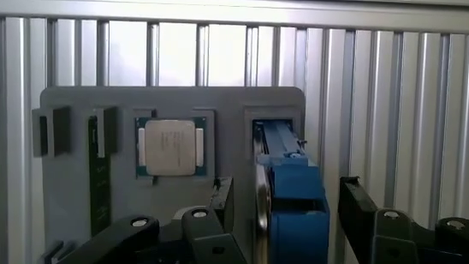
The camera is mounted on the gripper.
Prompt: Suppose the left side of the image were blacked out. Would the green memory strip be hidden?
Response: yes

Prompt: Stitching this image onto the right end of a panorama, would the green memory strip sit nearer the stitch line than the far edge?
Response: yes

